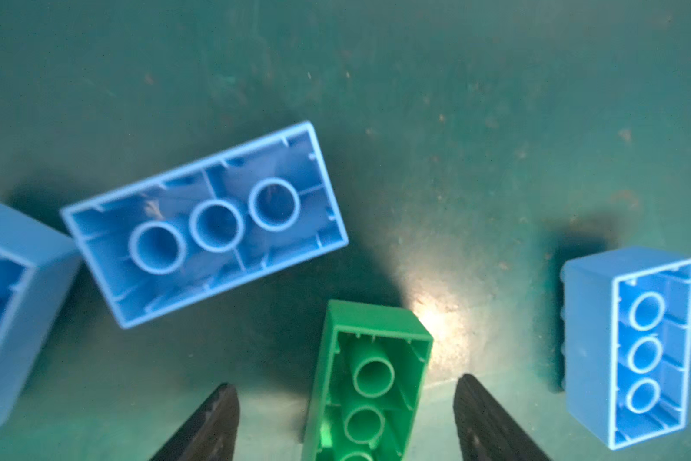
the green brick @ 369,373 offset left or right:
Right: 11 millimeters
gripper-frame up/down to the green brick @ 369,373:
Up: 2 millimeters
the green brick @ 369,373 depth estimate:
97 millimeters
